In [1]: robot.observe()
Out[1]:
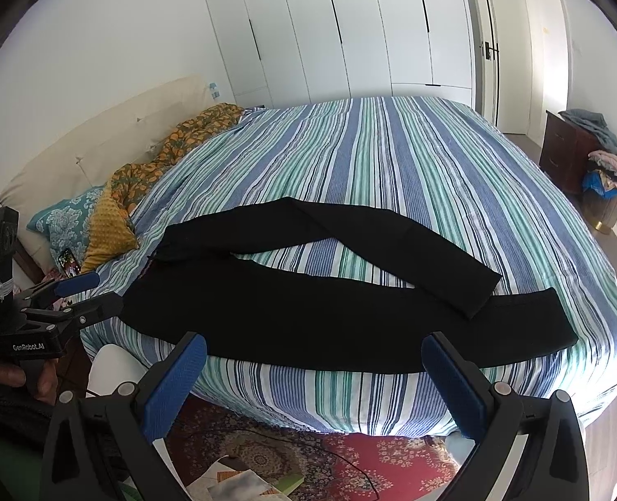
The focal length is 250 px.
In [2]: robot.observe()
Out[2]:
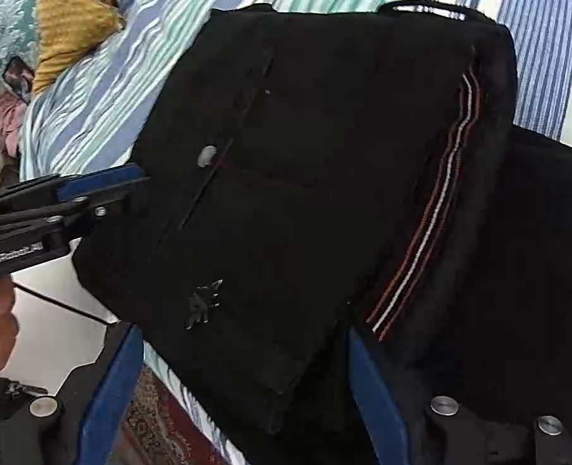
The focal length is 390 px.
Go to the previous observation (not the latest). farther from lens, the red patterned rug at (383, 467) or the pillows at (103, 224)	the pillows
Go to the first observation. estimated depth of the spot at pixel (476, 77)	63.8in
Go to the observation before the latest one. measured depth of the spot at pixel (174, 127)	51.4in
